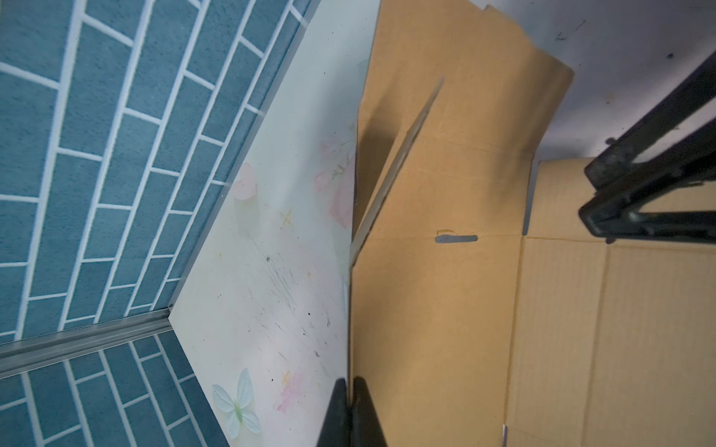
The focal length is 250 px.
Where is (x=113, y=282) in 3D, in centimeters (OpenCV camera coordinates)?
(-38.1, 6.4, 40.4)

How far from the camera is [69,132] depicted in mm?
254

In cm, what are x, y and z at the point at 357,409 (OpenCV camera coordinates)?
(0.2, 4.8, 7.5)

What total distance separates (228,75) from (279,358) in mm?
344

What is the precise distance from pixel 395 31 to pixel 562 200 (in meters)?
0.17

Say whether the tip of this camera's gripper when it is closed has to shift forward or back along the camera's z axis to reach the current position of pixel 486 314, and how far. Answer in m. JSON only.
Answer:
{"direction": "forward", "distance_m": 0.089}

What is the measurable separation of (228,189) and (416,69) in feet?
1.17

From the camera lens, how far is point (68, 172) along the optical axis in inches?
10.80

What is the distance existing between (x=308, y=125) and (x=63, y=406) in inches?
20.70

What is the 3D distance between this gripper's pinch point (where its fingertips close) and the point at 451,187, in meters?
0.11

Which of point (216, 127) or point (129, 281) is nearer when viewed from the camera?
point (216, 127)

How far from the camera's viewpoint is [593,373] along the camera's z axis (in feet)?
0.56

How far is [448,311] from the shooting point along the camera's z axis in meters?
0.16

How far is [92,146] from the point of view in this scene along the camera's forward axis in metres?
0.27

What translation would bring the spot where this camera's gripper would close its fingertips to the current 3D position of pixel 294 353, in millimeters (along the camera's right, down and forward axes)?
(-72, 88, 229)

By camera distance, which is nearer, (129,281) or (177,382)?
(129,281)

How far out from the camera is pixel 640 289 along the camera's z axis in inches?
6.02

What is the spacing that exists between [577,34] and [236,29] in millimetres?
319

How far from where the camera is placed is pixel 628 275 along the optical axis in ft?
0.51

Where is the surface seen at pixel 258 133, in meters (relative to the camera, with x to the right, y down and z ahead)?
(-0.129, -0.140, 0.353)

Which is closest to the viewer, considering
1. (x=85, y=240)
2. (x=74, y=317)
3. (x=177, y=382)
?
(x=85, y=240)

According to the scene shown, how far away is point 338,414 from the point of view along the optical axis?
0.07 metres

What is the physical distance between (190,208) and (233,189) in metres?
0.08

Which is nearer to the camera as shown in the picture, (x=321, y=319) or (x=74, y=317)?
(x=321, y=319)

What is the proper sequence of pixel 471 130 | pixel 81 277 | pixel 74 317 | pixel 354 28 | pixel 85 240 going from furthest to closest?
pixel 74 317
pixel 81 277
pixel 85 240
pixel 354 28
pixel 471 130

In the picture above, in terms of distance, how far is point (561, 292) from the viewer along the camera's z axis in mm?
181

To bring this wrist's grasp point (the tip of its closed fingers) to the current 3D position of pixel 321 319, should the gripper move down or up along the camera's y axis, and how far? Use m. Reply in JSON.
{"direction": "down", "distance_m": 0.039}
